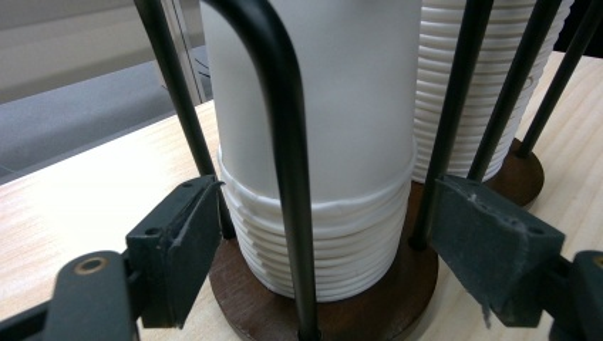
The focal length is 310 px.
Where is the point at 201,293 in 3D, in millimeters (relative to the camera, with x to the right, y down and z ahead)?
(-46, 56, 140)

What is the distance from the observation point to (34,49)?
3.474 feet

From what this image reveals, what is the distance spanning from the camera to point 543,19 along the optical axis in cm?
9.7

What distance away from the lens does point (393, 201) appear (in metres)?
0.101

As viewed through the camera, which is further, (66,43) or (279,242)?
(66,43)

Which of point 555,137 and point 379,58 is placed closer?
point 379,58

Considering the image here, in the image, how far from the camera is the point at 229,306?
123 millimetres

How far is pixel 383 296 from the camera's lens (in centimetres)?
12.3

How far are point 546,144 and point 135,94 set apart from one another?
1984mm

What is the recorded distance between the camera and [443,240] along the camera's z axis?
8.7 centimetres

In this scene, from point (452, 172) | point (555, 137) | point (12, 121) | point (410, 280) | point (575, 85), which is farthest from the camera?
point (12, 121)

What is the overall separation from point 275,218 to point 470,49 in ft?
0.246

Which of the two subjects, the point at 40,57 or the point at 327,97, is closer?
the point at 327,97

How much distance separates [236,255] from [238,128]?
0.076 m

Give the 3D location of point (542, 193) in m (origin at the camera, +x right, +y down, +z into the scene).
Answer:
(0.141, 0.014, 0.179)

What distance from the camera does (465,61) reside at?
8.9cm

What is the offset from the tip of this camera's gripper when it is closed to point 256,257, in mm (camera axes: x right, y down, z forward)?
(-27, 26, 3)

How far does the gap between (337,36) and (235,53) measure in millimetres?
22

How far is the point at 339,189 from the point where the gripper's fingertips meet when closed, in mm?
26

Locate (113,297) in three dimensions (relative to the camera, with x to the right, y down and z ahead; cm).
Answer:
(-3.1, 2.1, 5.1)

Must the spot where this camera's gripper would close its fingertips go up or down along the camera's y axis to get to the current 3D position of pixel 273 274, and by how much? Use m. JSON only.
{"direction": "down", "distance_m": 0.032}

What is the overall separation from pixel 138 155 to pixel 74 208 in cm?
5.8

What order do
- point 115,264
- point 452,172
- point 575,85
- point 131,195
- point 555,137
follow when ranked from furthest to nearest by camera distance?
point 575,85, point 555,137, point 131,195, point 452,172, point 115,264

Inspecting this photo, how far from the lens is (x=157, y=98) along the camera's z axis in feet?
5.682

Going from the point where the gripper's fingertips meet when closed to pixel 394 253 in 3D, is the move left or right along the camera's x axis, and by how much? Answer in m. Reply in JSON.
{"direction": "right", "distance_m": 0.029}

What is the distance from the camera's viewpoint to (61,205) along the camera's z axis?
19.2cm

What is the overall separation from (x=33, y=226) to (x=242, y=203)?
16.7 cm
